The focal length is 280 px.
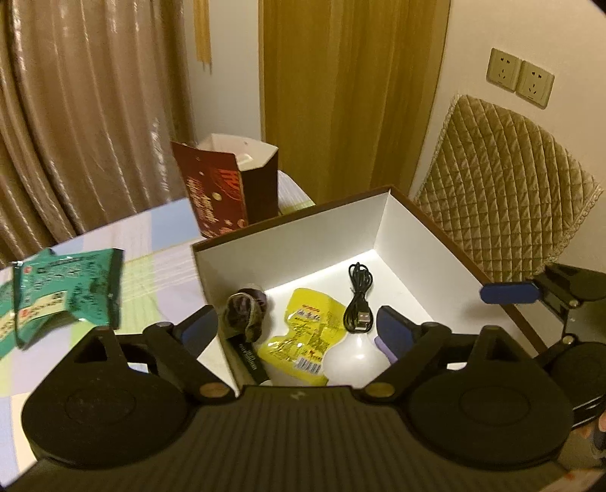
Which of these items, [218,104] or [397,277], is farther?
[218,104]

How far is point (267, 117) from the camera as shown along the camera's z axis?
1.535 feet

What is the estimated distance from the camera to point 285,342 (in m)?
0.295

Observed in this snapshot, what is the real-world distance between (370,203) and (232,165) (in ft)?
0.556

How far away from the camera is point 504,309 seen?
0.708ft

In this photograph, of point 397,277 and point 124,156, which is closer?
point 397,277

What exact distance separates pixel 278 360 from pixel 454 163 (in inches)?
24.06

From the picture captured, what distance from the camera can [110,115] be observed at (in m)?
0.921

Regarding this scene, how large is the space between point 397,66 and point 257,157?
1.450 ft

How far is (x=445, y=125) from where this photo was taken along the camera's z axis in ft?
1.947

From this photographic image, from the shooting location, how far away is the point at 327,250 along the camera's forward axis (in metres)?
0.357

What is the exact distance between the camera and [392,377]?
6.4 cm

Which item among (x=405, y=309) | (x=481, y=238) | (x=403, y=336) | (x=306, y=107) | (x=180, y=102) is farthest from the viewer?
(x=180, y=102)

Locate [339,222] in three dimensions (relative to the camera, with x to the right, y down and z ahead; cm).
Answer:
(4.8, -2.1, 33.1)

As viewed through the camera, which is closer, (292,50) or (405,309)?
(405,309)

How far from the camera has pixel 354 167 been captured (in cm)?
67.1

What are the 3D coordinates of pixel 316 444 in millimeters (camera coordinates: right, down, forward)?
(3, 39, 43)

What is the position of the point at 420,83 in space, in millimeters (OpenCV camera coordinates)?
(312, -400, 589)

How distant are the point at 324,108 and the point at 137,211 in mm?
1194

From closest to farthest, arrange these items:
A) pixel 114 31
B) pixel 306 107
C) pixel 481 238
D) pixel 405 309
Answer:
pixel 405 309
pixel 306 107
pixel 481 238
pixel 114 31

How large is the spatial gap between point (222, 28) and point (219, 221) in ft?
1.560

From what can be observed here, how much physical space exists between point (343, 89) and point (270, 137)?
18.0 centimetres

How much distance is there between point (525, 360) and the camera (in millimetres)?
61
